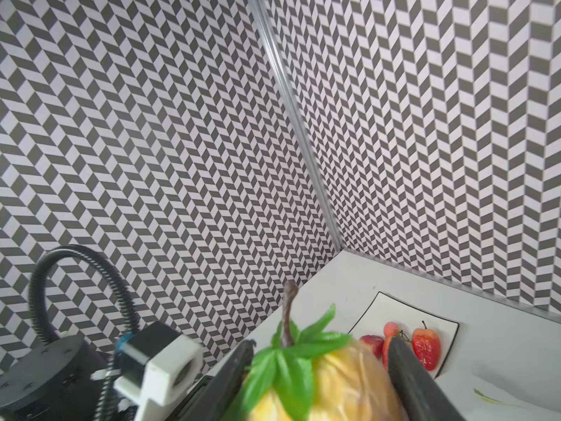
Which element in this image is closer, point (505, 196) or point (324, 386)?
point (324, 386)

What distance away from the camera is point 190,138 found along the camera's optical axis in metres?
0.664

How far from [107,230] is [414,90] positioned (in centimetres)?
74.3

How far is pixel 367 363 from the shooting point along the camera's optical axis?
70 mm

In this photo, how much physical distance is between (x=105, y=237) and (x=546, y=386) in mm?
919

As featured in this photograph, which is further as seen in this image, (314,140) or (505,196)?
(314,140)

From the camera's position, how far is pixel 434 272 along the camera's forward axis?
0.610 metres

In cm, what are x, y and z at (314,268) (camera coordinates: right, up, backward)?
(14.6, -22.4, -95.2)

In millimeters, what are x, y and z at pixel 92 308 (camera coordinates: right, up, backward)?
(-451, -223, -622)

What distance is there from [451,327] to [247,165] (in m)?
0.671

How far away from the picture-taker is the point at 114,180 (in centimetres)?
59.8

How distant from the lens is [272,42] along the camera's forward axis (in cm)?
72.2

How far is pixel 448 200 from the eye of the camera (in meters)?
0.493

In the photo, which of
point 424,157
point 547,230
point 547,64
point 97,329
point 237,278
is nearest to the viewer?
point 547,64

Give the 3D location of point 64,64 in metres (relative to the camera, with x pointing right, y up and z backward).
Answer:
(-0.427, 0.272, -0.529)

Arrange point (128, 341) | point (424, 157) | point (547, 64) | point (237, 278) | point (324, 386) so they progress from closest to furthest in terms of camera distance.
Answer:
1. point (324, 386)
2. point (128, 341)
3. point (547, 64)
4. point (424, 157)
5. point (237, 278)

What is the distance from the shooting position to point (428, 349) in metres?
0.444

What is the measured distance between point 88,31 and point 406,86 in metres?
0.661

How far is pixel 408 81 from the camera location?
0.451 metres

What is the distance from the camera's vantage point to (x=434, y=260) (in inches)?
23.30

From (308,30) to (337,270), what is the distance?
682mm

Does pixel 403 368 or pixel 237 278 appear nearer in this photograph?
pixel 403 368

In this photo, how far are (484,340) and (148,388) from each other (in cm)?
59.1
